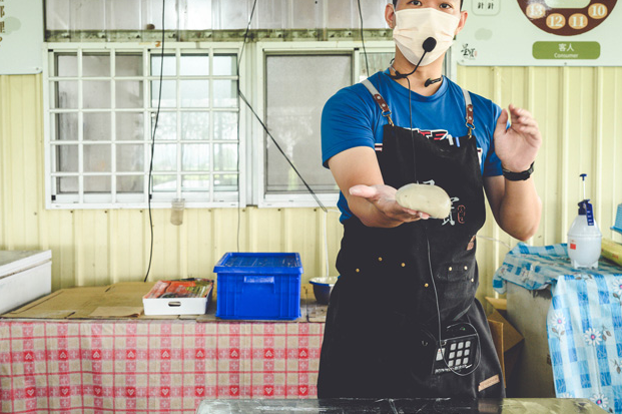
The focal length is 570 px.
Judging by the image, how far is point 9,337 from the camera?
271 centimetres

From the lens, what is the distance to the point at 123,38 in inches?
133

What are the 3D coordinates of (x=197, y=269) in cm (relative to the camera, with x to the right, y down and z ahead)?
(-65, 36, 340)

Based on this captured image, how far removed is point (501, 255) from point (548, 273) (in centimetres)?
77

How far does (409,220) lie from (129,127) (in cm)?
251

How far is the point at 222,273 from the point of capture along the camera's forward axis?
2713 millimetres

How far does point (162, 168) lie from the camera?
11.1 feet

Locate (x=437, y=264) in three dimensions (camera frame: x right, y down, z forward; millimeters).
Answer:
(352, 159, 1568)

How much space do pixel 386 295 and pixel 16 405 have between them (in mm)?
2004

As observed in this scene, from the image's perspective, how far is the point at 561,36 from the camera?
3197 millimetres

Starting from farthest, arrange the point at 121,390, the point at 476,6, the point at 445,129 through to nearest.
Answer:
the point at 476,6 > the point at 121,390 > the point at 445,129

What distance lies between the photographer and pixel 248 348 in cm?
269

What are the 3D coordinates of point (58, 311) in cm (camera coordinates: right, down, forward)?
(-121, 51, 287)

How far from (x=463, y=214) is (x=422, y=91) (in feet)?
1.23

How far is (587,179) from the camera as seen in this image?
326cm

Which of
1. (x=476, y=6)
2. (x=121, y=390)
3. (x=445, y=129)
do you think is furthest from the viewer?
(x=476, y=6)

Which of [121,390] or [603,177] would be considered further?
[603,177]

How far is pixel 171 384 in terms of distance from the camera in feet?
8.86

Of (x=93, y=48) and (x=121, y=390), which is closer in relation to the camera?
(x=121, y=390)

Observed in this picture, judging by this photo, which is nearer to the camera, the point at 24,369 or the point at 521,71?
the point at 24,369

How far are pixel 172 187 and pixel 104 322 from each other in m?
0.96

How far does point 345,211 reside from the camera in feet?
5.55

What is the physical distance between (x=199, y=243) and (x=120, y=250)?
46cm
